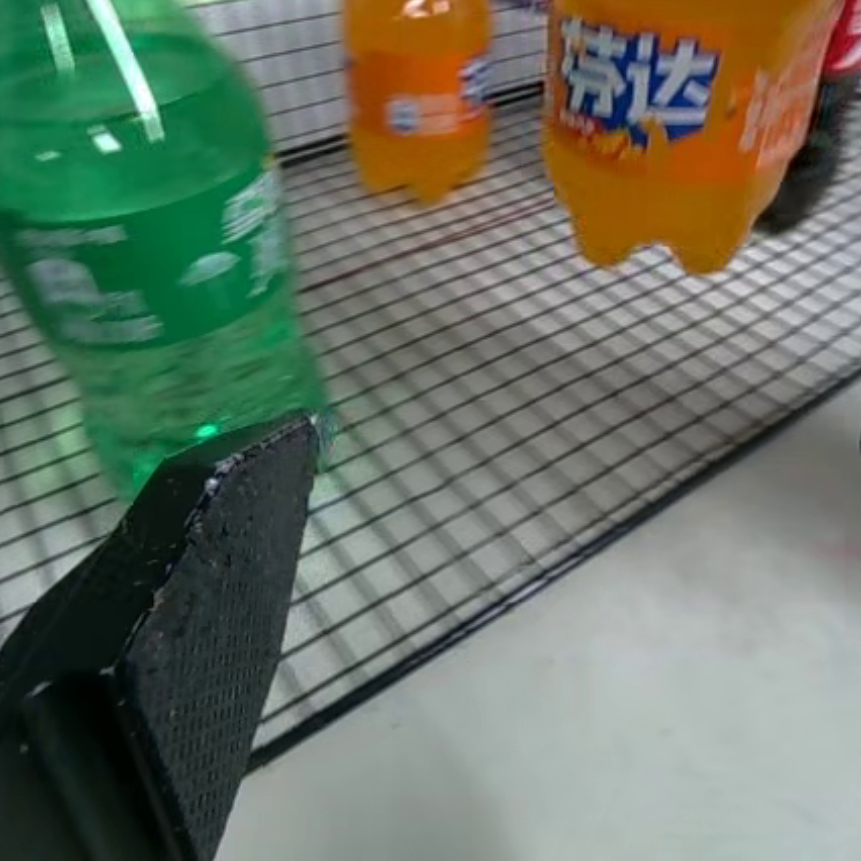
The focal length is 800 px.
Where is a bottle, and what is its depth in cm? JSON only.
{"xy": [415, 13], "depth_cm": 30.0}
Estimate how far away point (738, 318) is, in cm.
28.9
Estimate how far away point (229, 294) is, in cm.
16.9
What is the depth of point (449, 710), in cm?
17.7
